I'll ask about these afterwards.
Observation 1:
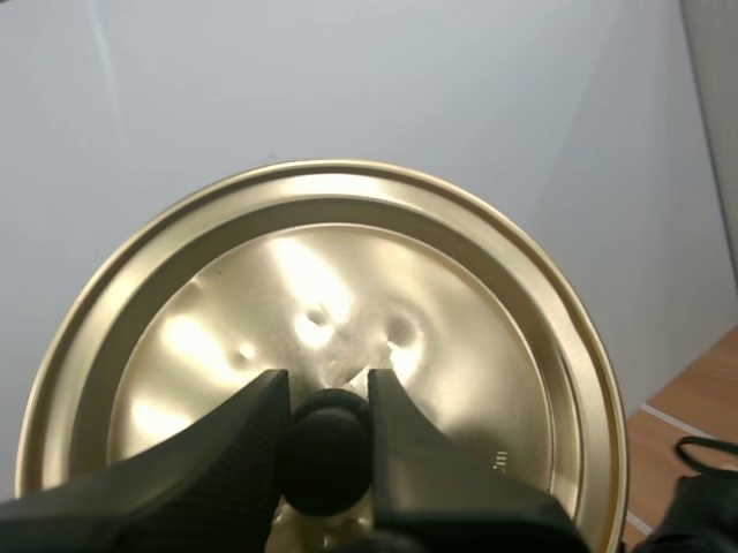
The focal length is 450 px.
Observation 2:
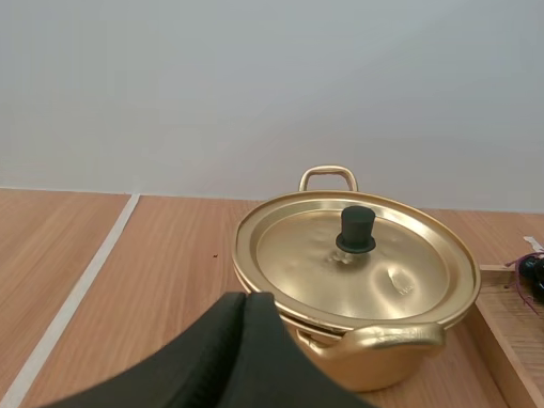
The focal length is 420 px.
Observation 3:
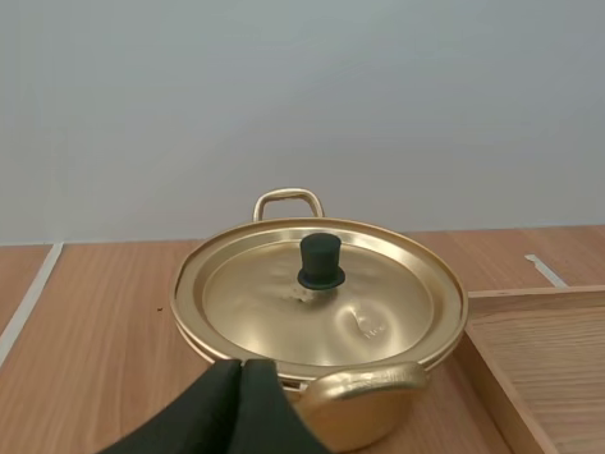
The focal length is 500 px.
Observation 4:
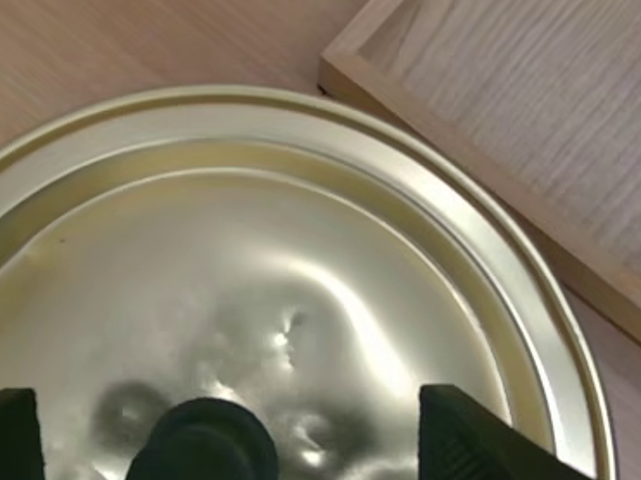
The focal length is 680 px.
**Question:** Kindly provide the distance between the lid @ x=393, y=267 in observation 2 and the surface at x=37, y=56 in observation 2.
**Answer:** around 39.4 cm

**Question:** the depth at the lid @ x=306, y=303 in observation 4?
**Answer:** around 14.7 cm

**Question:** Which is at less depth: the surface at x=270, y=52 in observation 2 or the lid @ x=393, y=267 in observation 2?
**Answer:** the lid @ x=393, y=267 in observation 2

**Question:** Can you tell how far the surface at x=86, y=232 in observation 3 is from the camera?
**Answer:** around 46.8 cm

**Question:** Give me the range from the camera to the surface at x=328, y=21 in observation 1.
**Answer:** around 41.2 cm

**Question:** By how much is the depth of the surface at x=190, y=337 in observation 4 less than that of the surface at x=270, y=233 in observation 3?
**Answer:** 20.1 cm

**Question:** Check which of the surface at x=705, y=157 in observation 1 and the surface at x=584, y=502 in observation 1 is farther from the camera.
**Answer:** the surface at x=705, y=157 in observation 1

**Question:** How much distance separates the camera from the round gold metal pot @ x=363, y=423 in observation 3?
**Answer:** around 24.2 cm

